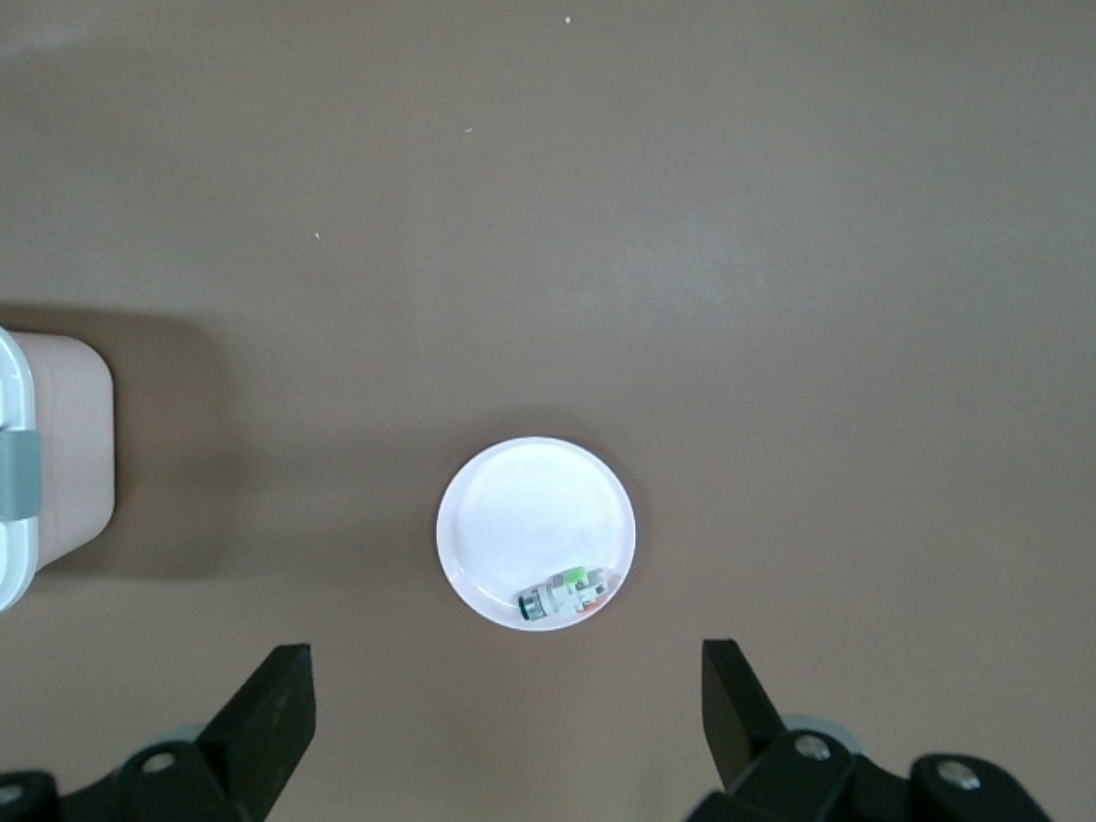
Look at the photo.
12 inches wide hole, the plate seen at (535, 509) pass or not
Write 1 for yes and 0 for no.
1
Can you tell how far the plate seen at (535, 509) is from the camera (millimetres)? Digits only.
624
